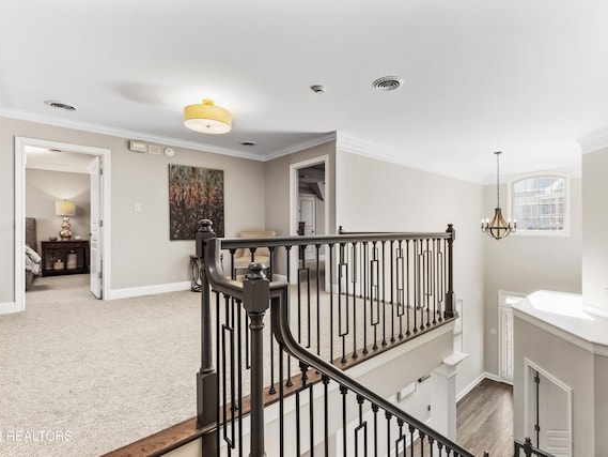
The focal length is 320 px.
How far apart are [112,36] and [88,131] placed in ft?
8.00

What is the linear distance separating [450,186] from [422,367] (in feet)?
15.9

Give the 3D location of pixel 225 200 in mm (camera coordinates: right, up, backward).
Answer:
(-1300, 467, -5436)

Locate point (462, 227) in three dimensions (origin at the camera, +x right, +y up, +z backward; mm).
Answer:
(3621, 26, -7171)

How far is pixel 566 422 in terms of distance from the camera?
393cm

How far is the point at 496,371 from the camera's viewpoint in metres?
7.78

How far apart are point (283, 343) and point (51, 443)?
129 centimetres

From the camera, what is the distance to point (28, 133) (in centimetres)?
388

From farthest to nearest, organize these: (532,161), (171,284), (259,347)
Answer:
(532,161) → (171,284) → (259,347)

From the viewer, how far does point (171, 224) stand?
4.93 m

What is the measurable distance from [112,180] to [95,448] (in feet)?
12.3

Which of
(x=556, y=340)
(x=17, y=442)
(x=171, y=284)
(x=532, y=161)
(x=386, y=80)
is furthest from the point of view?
(x=532, y=161)

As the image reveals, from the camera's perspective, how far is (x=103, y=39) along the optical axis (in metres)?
2.31

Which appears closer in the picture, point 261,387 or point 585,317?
point 261,387

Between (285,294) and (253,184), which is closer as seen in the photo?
(285,294)

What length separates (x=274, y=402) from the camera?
5.87ft

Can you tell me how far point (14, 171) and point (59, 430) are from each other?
344 centimetres

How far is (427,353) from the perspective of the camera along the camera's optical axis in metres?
3.11

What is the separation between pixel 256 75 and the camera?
9.29 ft

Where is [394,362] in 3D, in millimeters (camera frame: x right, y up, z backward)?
(783, -1147, -2721)

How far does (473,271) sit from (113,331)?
7399 mm

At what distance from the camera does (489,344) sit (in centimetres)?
789

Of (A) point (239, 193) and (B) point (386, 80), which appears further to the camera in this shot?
(A) point (239, 193)
